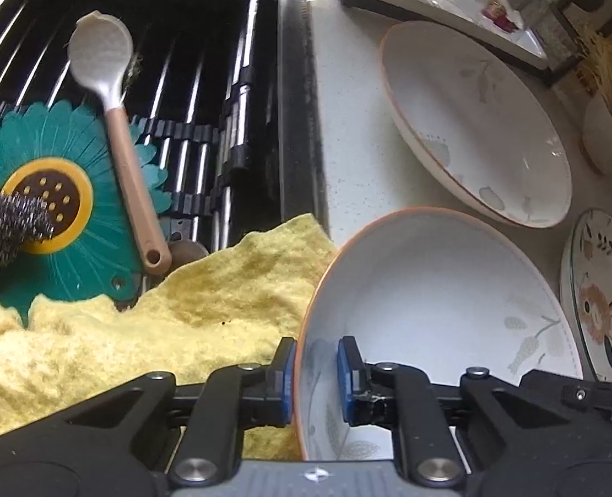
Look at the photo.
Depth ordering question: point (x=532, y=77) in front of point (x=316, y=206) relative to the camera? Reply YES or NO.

NO

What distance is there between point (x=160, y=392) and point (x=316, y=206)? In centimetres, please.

Around 14.8 cm.

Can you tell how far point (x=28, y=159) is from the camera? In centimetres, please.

Point (x=28, y=159) sits about 24.2 cm away.

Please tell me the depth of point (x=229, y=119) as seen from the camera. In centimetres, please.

Close to 25.3 cm.

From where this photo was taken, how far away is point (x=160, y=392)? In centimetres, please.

Close to 8.8 cm.

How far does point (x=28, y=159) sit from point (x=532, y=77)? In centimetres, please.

Best guess: 51.3 cm.

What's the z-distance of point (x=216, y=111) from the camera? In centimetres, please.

31.4 cm, roughly.

